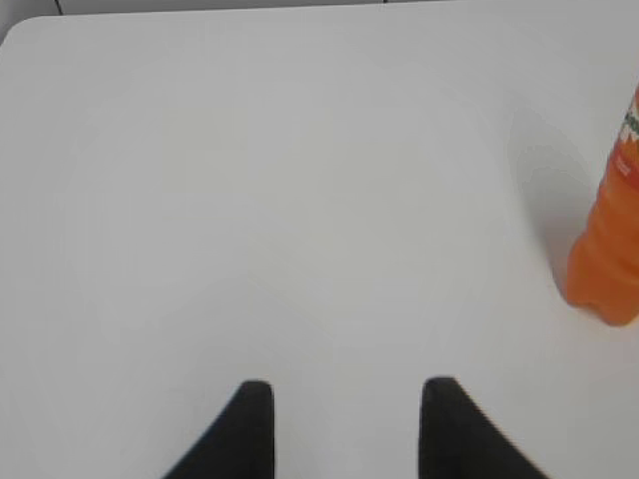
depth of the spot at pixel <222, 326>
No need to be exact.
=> 17 in.
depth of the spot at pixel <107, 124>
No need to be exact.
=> 23 in.
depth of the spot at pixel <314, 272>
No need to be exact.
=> 18 in.
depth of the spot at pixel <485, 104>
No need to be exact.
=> 23 in.
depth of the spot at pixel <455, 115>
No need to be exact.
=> 22 in.
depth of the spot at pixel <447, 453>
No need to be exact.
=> 4 in.
